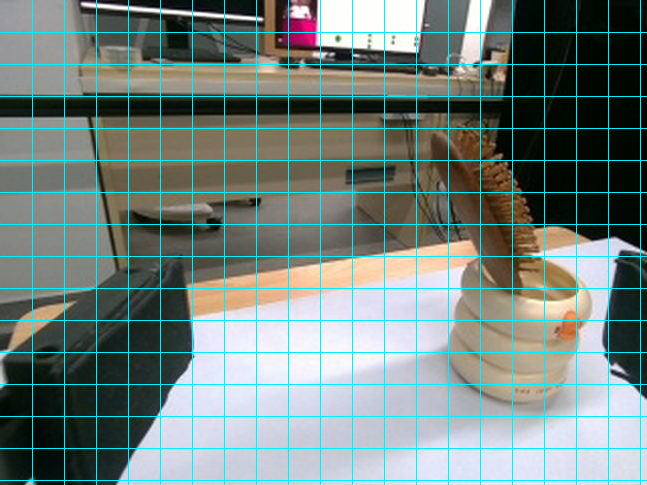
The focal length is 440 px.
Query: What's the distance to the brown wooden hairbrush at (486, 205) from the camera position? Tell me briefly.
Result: Estimated at 0.28m.
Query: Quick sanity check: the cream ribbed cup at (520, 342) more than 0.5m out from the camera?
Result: no
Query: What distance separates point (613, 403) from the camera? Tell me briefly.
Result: Close to 0.36m.
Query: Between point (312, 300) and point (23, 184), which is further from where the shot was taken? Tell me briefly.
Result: Point (23, 184), by depth.
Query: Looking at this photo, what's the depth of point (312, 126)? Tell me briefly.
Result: Roughly 1.50m.
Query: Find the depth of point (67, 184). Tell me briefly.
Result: 1.28m from the camera.
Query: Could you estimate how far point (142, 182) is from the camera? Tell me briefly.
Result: About 1.40m.
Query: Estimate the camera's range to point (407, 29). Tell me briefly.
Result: 1.77m from the camera.
